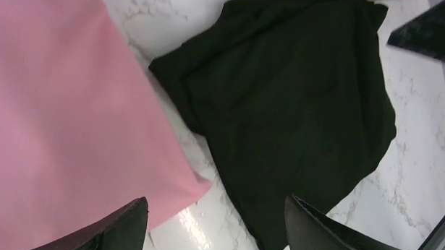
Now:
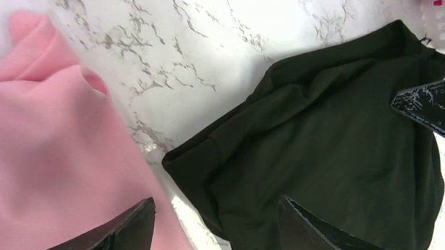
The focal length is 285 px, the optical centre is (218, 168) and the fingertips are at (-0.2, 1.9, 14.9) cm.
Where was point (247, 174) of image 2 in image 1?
[215, 78]
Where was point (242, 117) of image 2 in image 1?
[207, 34]
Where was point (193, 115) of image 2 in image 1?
[171, 37]
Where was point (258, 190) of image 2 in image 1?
[224, 93]
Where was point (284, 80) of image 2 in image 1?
[240, 11]
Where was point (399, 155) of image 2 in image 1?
[343, 74]
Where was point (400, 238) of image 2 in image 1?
[353, 146]
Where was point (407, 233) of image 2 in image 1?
[358, 141]
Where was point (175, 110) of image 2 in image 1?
[157, 32]
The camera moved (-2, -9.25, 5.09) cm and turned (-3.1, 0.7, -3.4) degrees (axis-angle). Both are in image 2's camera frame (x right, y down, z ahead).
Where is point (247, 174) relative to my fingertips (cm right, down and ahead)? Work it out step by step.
In image 1: (215, 78)
Lens distortion: small
With the camera's turn undone = (215, 78) rotated by (3.1, -0.7, 3.4) degrees = (217, 61)
Shift in y = 61 - 174 = -113 px
Pixels from centre = 61 - 168 = -107 px
Depth = (focal length * move down - pixels from centre * move ahead) / shift = (285 * (-9.25) - (-107) * 5.09) / (-113) = (-2636.25 - (-544.63)) / (-113) = -2091.62 / (-113) = 18.5 cm
Right of the camera = (x - centre x) * depth / focal length = (247 - 218) * 18.5 / 285 = 1.9 cm
Down from the camera = (y - centre y) * depth / focal length = (174 - 168) * 18.5 / 285 = 0.4 cm
From the fingertips = (right, down, depth) - fingertips = (1.9, 0.4, 18.5) - (-0.2, 1.9, 14.9) = (2.1, -1.5, 3.6) cm
Would the fingertips close on that exact spot? no
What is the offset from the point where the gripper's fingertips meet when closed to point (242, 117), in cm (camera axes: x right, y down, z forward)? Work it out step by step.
In image 1: (207, 34)
Lens distortion: small
With the camera's turn undone = (207, 34) rotated by (3.1, -0.7, 3.4) degrees = (212, 14)
Shift in y = 14 - 117 = -103 px
Pixels from centre = 14 - 168 = -154 px
Depth = (focal length * move down - pixels from centre * move ahead) / shift = (285 * (-9.25) - (-154) * 5.09) / (-103) = (-2636.25 - (-783.86)) / (-103) = -1852.39 / (-103) = 18.0 cm
Right of the camera = (x - centre x) * depth / focal length = (242 - 218) * 18.0 / 285 = 1.5 cm
Down from the camera = (y - centre y) * depth / focal length = (117 - 168) * 18.0 / 285 = -3.2 cm
From the fingertips = (right, down, depth) - fingertips = (1.5, -3.2, 18.0) - (-0.2, 1.9, 14.9) = (1.7, -5.1, 3.1) cm
Would the fingertips close on that exact spot? no
